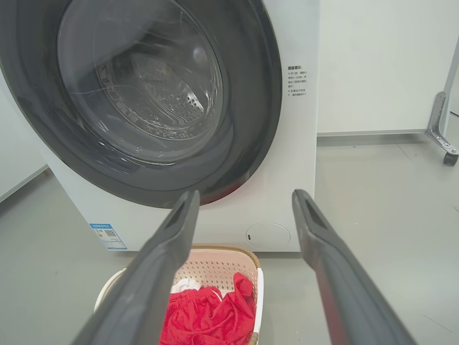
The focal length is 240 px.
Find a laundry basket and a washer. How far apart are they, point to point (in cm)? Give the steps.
Laundry basket: at (216, 260), depth ≈ 52.7 cm
Washer: at (163, 86), depth ≈ 43.8 cm
Gap across the image ≈ 35.7 cm
Depth gap = 52.7 - 43.8 = 8.9 cm
Distance = √(gap across the image² + depth gap²) = √(35.7² + 8.9²) = 36.8 cm
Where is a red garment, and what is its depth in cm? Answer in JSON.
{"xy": [206, 321], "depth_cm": 44.7}
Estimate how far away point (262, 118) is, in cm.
39.3
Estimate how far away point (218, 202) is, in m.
0.536
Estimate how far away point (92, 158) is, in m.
0.484
